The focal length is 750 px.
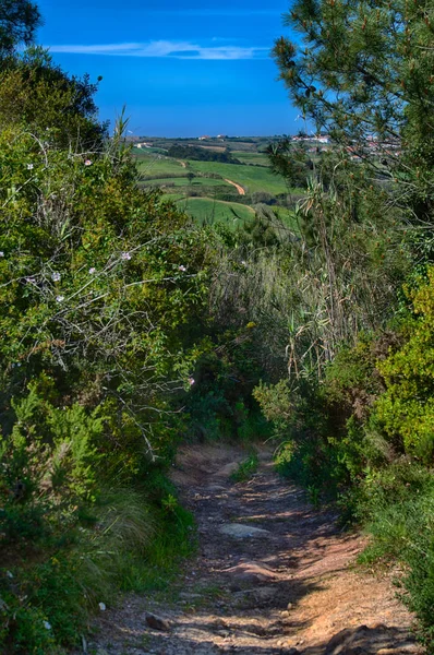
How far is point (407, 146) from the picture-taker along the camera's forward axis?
9203 mm

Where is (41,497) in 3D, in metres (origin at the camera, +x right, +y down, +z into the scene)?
(-1.04, 1.01, 4.49)

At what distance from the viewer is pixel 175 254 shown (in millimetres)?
7992

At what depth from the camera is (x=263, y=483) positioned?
11469 millimetres

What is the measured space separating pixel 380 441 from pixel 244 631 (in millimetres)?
2469

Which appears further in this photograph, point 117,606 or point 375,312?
point 375,312

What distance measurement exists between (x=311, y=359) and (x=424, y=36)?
4.07 metres

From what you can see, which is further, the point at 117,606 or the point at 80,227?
the point at 80,227

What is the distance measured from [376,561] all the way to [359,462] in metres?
1.32

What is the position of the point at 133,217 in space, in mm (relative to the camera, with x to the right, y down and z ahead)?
(-889, -1168, 8016)

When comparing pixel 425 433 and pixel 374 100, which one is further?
pixel 374 100

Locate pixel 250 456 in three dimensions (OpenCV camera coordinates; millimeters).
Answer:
(584, 2270, 13219)

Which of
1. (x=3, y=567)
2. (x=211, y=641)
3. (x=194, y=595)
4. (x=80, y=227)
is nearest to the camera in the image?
(x=3, y=567)

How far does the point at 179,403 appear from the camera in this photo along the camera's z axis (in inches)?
472

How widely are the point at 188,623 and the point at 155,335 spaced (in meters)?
2.63

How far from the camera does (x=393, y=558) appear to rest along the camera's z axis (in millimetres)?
6410

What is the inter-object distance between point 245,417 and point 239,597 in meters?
8.53

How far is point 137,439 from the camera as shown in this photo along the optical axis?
730cm

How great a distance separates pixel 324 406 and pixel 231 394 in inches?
255

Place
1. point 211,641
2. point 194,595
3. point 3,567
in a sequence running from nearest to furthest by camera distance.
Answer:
point 3,567 < point 211,641 < point 194,595

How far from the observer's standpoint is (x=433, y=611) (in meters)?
4.61

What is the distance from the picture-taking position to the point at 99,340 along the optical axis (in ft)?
22.2

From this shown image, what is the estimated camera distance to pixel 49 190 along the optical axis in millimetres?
7781
